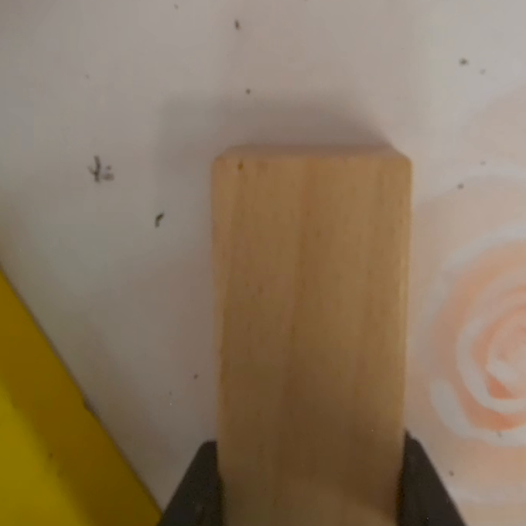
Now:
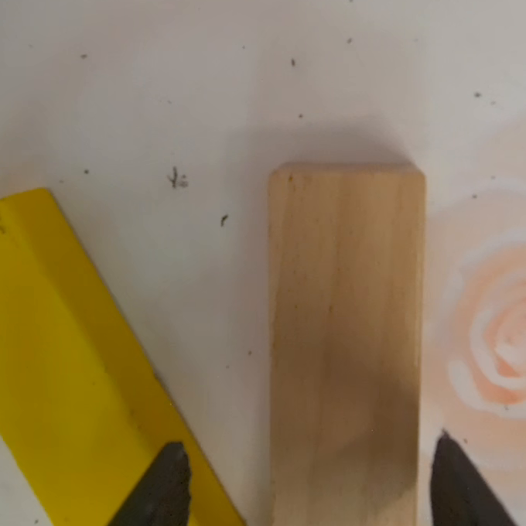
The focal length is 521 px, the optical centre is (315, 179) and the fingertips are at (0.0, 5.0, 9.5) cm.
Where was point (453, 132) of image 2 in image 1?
[435, 107]
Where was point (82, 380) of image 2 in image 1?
out of view
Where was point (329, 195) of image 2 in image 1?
[290, 186]
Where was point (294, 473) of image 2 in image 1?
[250, 523]
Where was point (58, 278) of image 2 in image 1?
out of view
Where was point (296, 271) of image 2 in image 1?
[249, 280]
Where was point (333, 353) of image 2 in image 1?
[296, 380]
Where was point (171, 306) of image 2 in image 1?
[101, 324]
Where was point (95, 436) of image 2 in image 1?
[7, 484]
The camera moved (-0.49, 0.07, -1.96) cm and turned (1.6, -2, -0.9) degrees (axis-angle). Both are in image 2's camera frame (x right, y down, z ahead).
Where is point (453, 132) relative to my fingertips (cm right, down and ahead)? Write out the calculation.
Same point in image 1: (435, 107)
Lens distortion: small
Corrected for the turn = (435, 107) rotated by (-1.6, 2, 0.9) degrees = (455, 123)
Parallax in y = 123 - 132 = -9 px, too small to triangulate
Estimated depth ~ 10.6 cm
Right of the camera = (x - centre x) * depth / focal length = (453 - 315) * 10.6 / 521 = 2.8 cm
Down from the camera = (y - centre y) * depth / focal length = (132 - 179) * 10.6 / 521 = -1.0 cm
From the fingertips = (right, down, depth) - fingertips = (2.8, -1.0, 10.6) - (0.0, 5.0, 9.5) = (2.8, -6.0, 1.1) cm
If I closed now, would that point be between the fingertips? no
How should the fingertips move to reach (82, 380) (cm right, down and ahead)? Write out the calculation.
Same point in image 1: out of view, so can't triangulate
Estimated depth ~ 10.9 cm
Right of the camera ~ -4.9 cm
Down from the camera ~ 3.9 cm
From the fingertips = (right, down, depth) - fingertips = (-4.9, 3.9, 10.9) - (0.0, 5.0, 9.5) = (-4.9, -1.1, 1.4) cm
If I closed now, would that point be between the fingertips? no
